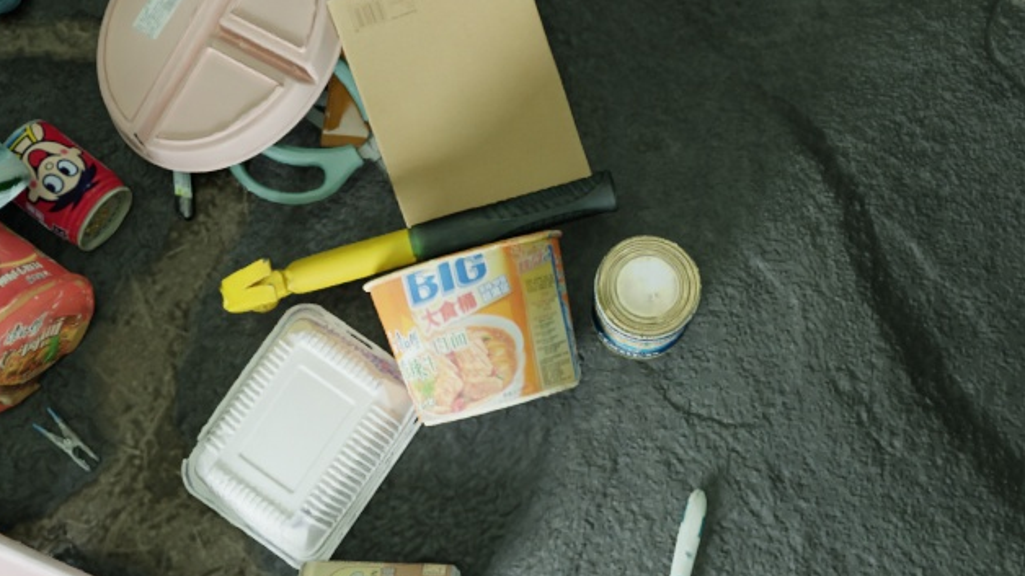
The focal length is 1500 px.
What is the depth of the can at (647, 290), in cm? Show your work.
Edge pixels: (647, 235), (647, 359)
Actual span ≈ 9.0 cm
Span in the image = 359 - 235 = 124 px
Distance = focal length · actual span / span in the image = 1500 · 9.0 / 124 = 108.9 cm
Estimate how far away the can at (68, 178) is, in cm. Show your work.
Edge pixels: (6, 140), (120, 226)
Actual span ≈ 11.2 cm
Span in the image = √((120 - 6)² + (226 - 140)²) = 143 px
Distance = focal length · actual span / span in the image = 1500 · 11.2 / 143 = 117.5 cm
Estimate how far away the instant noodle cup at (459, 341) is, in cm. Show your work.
Edge pixels: (392, 356), (569, 308)
Actual span ≈ 13.3 cm
Span in the image = √((569 - 392)² + (356 - 308)²) = 183 px
Distance = focal length · actual span / span in the image = 1500 · 13.3 / 183 = 109.0 cm
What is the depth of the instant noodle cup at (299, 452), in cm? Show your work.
Edge pixels: (370, 341), (240, 529)
Actual span ≈ 17.1 cm
Span in the image = √((370 - 240)² + (529 - 341)²) = 229 px
Distance = focal length · actual span / span in the image = 1500 · 17.1 / 229 = 112.0 cm
